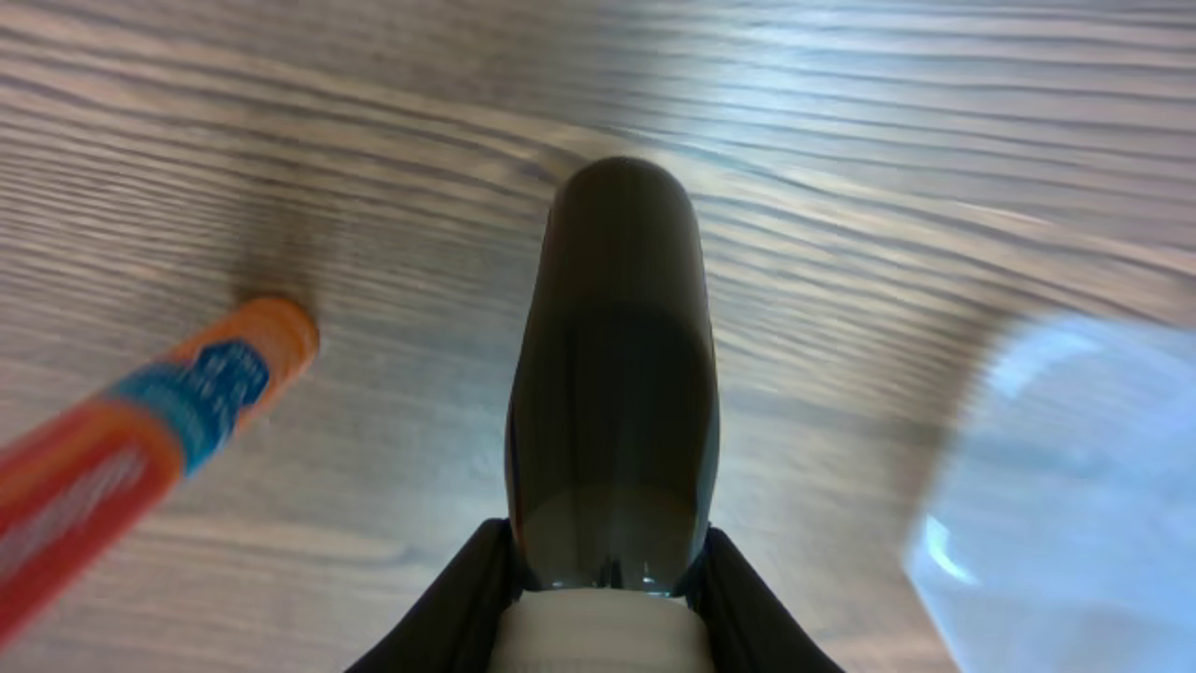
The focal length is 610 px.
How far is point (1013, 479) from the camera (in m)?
0.213
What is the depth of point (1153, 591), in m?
0.232
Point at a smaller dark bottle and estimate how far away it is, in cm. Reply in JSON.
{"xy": [612, 417], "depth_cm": 9.2}
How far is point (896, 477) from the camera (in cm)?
21.4
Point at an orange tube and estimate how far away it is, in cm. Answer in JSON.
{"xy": [94, 468], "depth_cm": 11.5}
